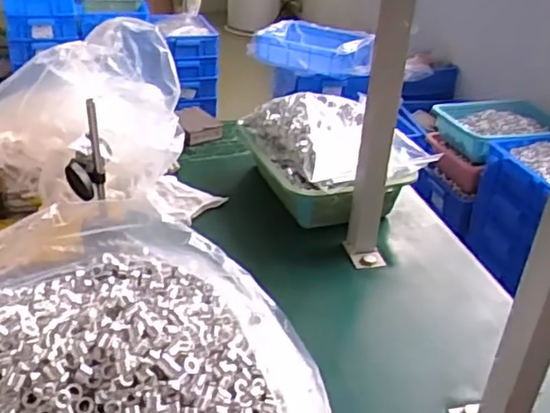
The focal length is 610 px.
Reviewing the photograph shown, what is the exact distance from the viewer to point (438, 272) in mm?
755

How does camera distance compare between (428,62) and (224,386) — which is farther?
(428,62)

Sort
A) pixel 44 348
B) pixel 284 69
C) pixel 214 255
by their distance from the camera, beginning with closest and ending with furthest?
pixel 44 348 < pixel 214 255 < pixel 284 69

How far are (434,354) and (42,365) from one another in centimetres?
39.8

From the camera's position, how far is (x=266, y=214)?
851 mm

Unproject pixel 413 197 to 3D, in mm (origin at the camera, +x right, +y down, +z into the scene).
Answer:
(199, -13, 881)

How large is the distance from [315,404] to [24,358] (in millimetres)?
220

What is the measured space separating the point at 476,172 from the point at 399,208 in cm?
82.8

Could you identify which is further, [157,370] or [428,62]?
[428,62]

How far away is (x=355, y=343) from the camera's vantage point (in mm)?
684

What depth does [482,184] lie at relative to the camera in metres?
1.603

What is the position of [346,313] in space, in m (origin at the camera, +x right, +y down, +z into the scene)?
(0.083, 0.125, 0.716)

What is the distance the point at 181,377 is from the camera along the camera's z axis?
45.1cm

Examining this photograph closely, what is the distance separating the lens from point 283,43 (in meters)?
2.155

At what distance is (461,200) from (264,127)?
3.153 ft

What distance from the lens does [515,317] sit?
470 mm

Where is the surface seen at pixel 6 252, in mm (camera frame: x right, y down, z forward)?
(-231, 39, 529)

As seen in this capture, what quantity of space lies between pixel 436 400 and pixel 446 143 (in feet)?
4.098

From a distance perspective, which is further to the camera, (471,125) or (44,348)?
(471,125)

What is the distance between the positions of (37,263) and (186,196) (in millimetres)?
319

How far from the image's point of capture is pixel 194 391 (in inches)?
17.50

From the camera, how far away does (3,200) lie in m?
0.793

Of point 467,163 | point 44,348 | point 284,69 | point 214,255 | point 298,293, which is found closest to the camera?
point 44,348
